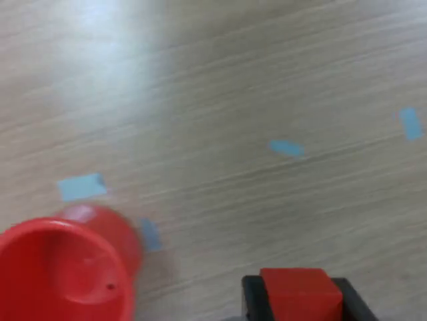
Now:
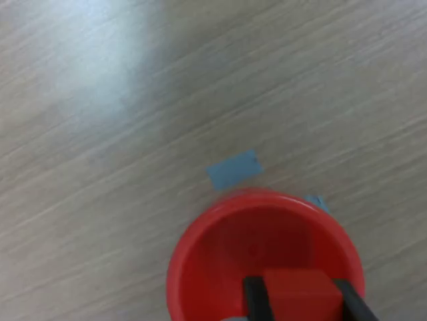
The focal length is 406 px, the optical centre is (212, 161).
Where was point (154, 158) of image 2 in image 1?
[14, 165]
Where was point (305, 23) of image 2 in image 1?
[156, 78]
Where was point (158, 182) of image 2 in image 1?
[14, 186]
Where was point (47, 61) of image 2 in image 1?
out of view
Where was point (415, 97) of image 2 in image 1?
[237, 156]
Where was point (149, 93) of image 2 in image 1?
[16, 110]
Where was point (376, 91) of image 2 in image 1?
[207, 145]
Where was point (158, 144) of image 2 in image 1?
[19, 154]
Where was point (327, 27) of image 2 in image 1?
[174, 85]
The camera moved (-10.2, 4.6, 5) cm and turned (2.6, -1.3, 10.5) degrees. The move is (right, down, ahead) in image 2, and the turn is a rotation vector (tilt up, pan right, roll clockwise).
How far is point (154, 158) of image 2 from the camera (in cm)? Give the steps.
Match in image 1: (14, 165)
Lens distortion: small
Without the rotation = (14, 165) rotated by (-2.6, 1.3, -10.5) degrees = (30, 218)
Shift in x = 30 - 154 = -124 px
Pixels from centre = 30 - 212 = -182 px
Depth = (focal length * move right - pixels from centre * move ahead) / shift = (406 * (-10.2) - (-182) * 5) / (-124) = (-4141.2 - (-910)) / (-124) = -3231.2 / (-124) = 26.1 cm
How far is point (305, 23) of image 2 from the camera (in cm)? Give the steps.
Match in image 1: (156, 78)
Lens distortion: small
Without the rotation = (156, 78) rotated by (-2.6, 1.3, -10.5) degrees = (153, 108)
Shift in x = 153 - 305 = -152 px
Pixels from centre = 153 - 212 = -59 px
Depth = (focal length * move right - pixels from centre * move ahead) / shift = (406 * (-10.2) - (-59) * 5) / (-152) = (-4141.2 - (-295)) / (-152) = -3846.2 / (-152) = 25.3 cm
